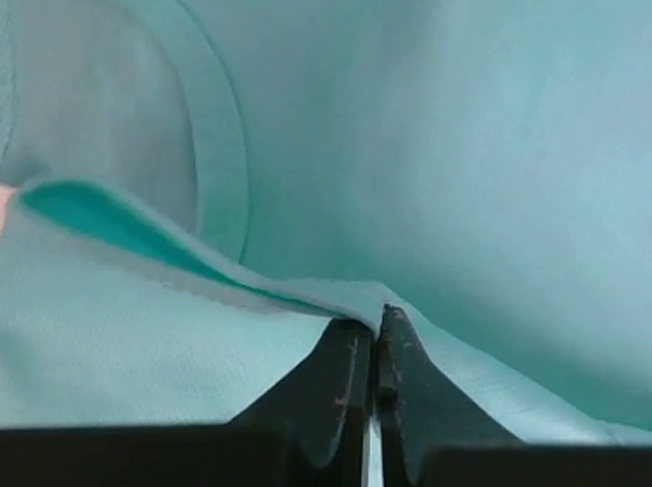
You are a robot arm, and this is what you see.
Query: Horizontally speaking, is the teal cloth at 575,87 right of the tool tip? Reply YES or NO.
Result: YES
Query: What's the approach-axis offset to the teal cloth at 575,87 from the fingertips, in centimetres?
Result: 8 centimetres from the fingertips.
